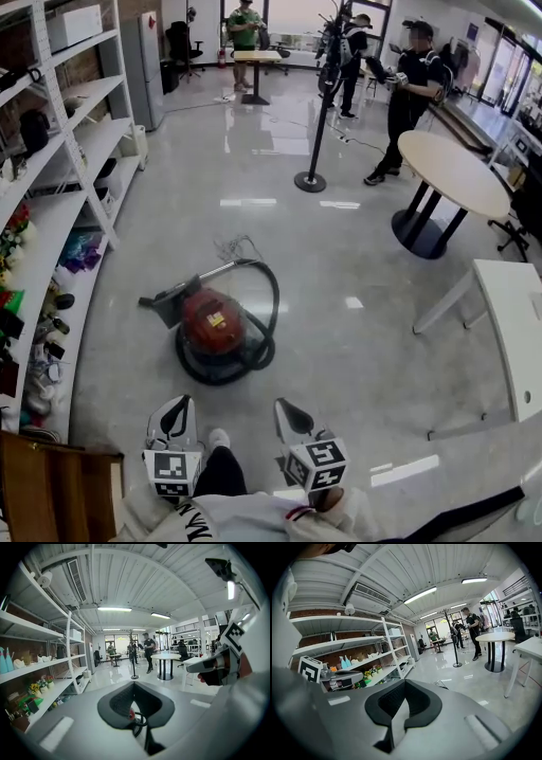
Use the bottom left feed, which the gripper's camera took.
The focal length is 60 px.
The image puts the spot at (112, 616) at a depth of 2.98 m.
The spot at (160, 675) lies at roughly 2.05 m from the camera.
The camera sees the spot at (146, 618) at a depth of 3.52 m.
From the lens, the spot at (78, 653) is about 2.27 m away.
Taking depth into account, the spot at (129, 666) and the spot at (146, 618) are 3.00 m apart.
